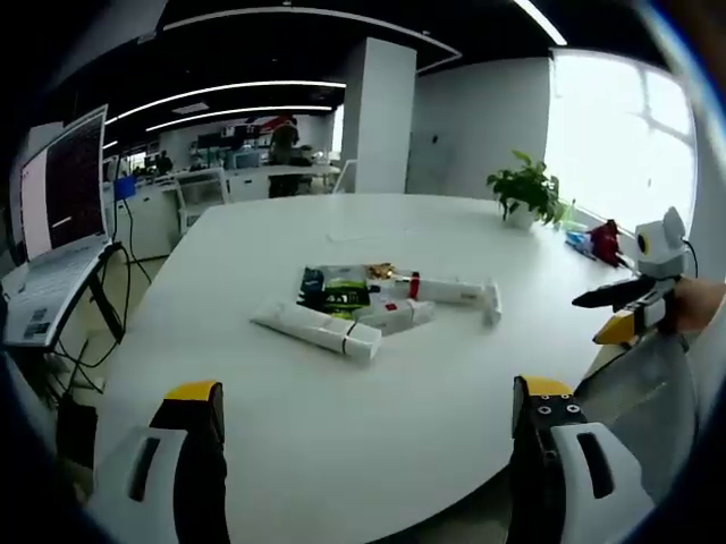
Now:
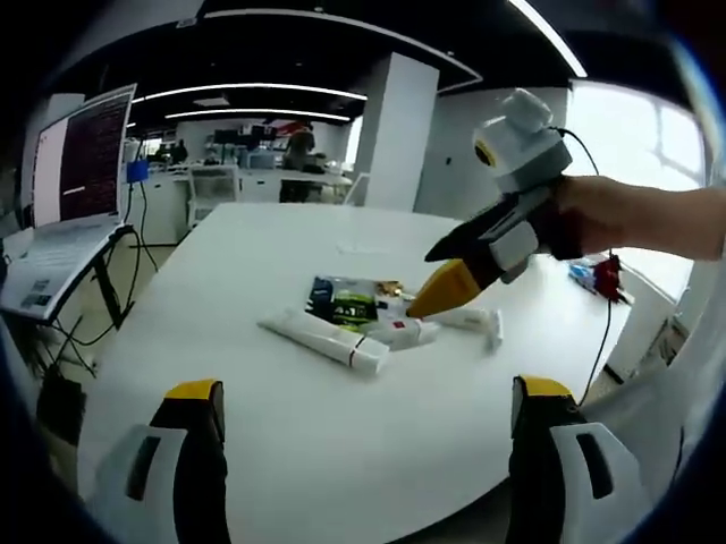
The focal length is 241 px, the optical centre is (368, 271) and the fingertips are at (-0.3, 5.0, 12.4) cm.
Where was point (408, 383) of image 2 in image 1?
[405, 366]
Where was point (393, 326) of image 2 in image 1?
[385, 309]
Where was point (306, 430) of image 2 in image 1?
[304, 423]
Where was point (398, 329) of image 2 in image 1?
[391, 311]
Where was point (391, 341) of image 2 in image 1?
[384, 325]
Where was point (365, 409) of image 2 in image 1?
[362, 397]
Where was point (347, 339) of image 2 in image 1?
[338, 327]
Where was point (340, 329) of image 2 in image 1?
[332, 317]
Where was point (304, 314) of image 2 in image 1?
[295, 306]
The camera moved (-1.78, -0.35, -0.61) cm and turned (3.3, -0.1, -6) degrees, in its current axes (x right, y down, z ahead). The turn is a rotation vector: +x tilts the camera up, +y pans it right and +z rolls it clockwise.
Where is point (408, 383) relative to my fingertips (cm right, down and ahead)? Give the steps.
Match in image 1: (405, 366)
Lens distortion: too large to triangulate
Estimated depth ≈ 27.1 cm
Right of the camera ≈ 5.0 cm
Down from the camera ≈ 13.8 cm
From the fingertips = (right, down, depth) - fingertips = (5.0, 13.8, 27.1) - (-0.3, 5.0, 12.4) = (5.3, 8.8, 14.7) cm
Between the fingers? no
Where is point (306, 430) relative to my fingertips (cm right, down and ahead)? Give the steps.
Match in image 1: (304, 423)
Lens distortion: too large to triangulate
Estimated depth ≈ 19.3 cm
Right of the camera ≈ -6.0 cm
Down from the camera ≈ 15.6 cm
From the fingertips = (right, down, depth) - fingertips = (-6.0, 15.6, 19.3) - (-0.3, 5.0, 12.4) = (-5.7, 10.6, 6.9) cm
Between the fingers? no
